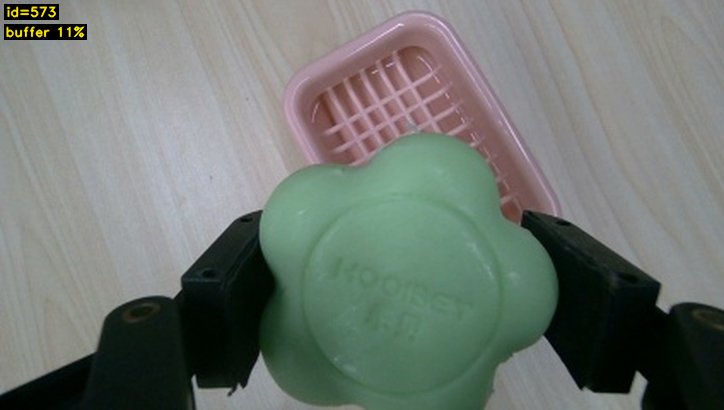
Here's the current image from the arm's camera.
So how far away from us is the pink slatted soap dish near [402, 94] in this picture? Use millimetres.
Approx. 181mm

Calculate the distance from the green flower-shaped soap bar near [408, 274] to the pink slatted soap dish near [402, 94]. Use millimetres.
Approx. 132mm

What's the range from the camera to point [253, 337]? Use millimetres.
Approx. 77mm

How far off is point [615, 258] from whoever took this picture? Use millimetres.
Approx. 72mm

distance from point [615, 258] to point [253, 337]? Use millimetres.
Approx. 74mm

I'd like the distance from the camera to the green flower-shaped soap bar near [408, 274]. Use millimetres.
Approx. 67mm

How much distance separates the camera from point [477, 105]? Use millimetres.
Approx. 163mm

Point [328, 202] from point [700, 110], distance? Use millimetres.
Approx. 217mm

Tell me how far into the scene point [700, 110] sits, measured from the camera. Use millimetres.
Approx. 186mm

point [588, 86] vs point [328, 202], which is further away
Point [588, 86]

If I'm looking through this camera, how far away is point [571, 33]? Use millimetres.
Approx. 192mm

